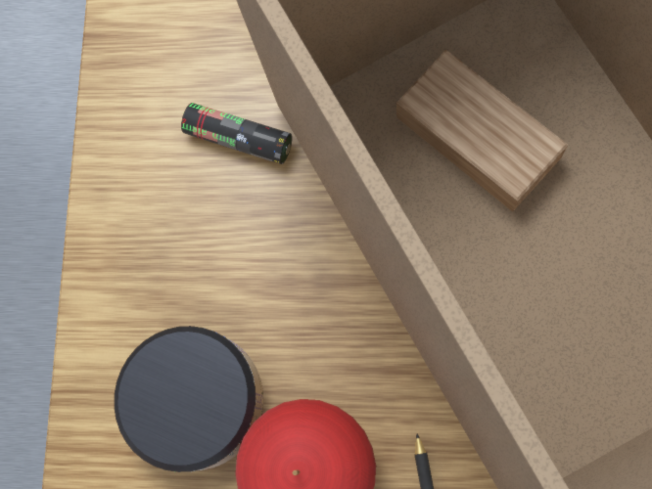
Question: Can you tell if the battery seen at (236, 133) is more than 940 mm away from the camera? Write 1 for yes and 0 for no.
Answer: 0

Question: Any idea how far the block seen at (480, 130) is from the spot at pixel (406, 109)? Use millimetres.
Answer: Around 47 mm.

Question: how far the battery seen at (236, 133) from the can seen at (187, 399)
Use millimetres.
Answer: Around 171 mm.

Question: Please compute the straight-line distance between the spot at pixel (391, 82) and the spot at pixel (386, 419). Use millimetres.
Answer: Around 218 mm.

